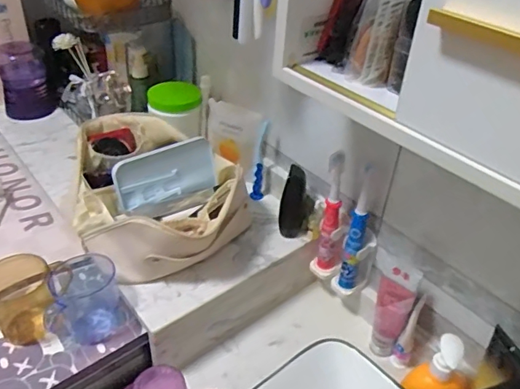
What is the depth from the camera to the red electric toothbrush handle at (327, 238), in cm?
69.8
